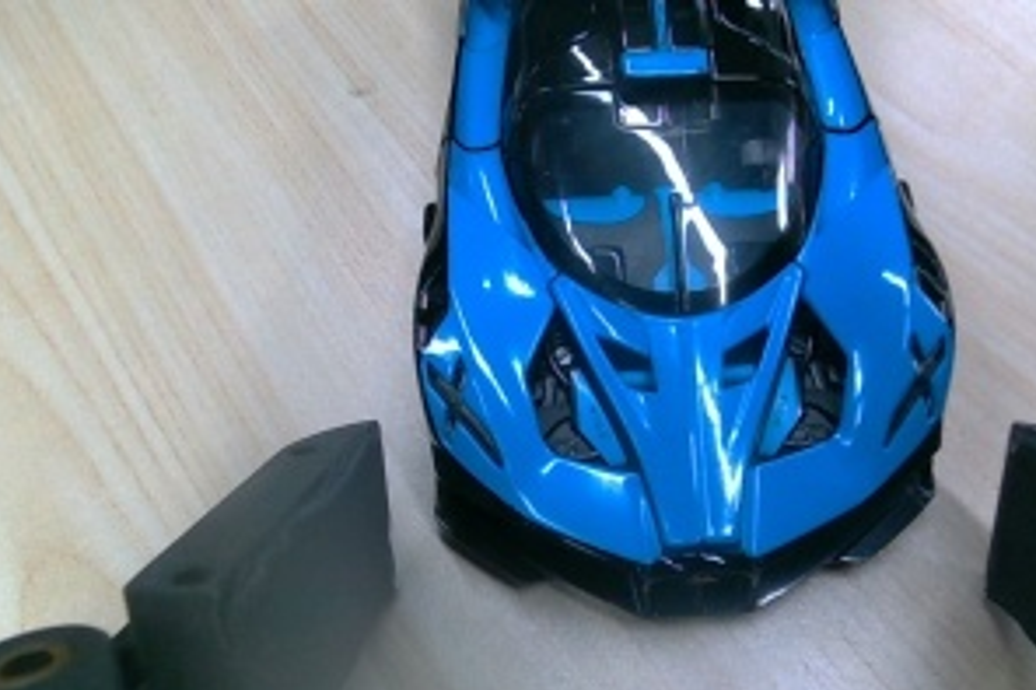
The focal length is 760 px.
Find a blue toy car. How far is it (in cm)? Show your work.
Location: (680, 320)
Endpoints: (414, 308), (950, 308)
Size in pixels = 950 - 414 = 536 px
Actual size ~ 6.7 cm
Distance from the camera = focal length * actual size / size in pixels = 760 * 6.7 / 536 = 9.5 cm
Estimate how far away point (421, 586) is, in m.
0.102
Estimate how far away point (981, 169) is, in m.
0.139
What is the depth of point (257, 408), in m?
0.115
